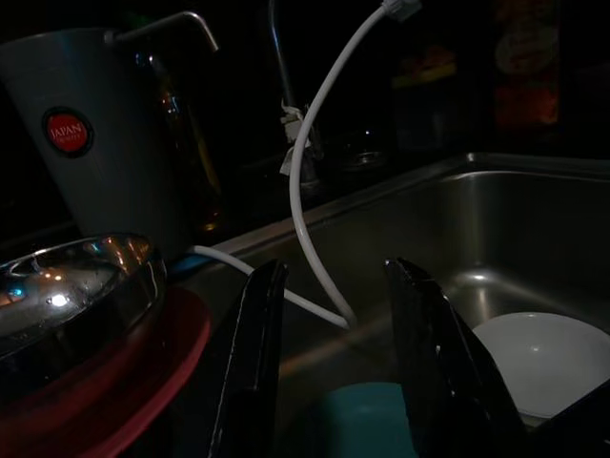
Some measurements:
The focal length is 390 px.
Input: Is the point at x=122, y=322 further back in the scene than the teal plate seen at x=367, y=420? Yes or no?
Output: No.
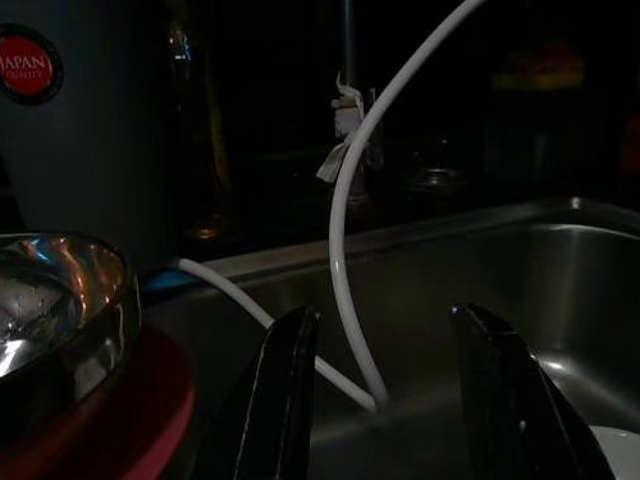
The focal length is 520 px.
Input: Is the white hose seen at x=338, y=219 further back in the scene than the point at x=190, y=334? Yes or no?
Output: No.
